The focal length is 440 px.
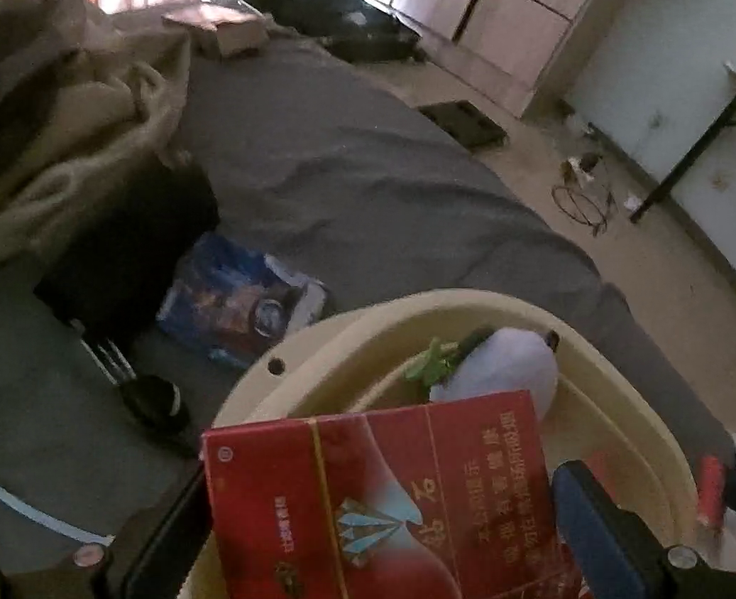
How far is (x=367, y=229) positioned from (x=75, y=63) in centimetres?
21.9

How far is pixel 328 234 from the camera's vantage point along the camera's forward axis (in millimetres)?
259

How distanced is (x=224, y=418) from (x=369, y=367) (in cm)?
6.8

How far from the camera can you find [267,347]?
0.205 metres

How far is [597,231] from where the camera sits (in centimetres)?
124.4

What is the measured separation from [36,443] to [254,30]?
367 millimetres

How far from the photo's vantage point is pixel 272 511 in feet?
0.289

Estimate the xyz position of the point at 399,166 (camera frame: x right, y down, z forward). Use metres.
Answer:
(0.023, -0.096, 0.304)

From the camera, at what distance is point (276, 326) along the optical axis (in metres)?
0.211

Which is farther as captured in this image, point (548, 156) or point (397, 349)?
point (548, 156)

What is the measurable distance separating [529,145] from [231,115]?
137.3 cm

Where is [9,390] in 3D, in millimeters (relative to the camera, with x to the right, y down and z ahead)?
(-183, 40, 161)

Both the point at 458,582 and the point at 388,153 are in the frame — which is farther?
the point at 388,153

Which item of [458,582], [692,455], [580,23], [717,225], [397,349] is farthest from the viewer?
[717,225]

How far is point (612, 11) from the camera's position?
3.986ft

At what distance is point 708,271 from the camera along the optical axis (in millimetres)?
1420

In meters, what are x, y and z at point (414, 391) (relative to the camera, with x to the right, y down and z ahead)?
(0.022, 0.043, 0.203)

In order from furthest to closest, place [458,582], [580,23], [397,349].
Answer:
1. [580,23]
2. [397,349]
3. [458,582]

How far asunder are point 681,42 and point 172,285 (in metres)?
1.966

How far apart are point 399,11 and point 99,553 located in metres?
1.943

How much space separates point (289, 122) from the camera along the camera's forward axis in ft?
0.993

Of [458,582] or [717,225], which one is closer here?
[458,582]

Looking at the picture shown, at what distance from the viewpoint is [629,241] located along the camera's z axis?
1286 mm
